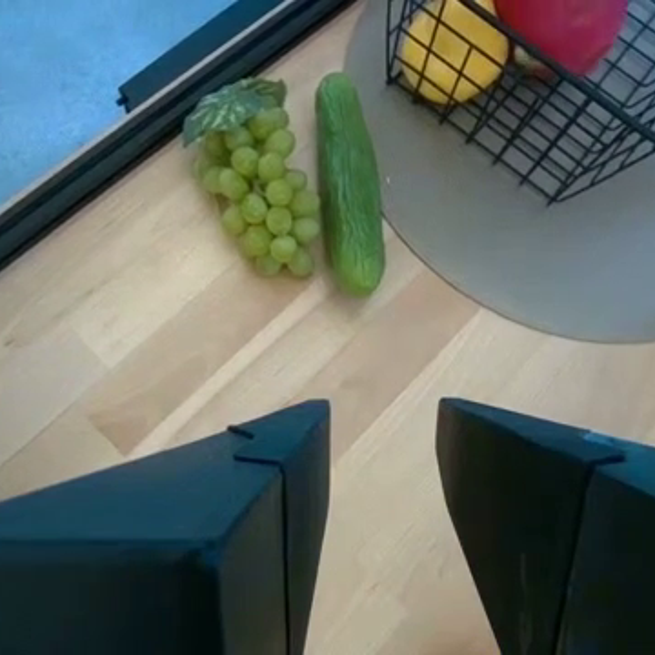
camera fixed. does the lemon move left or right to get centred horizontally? left
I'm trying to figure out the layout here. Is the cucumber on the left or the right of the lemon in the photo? left
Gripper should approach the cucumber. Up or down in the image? up
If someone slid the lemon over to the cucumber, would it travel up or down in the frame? down
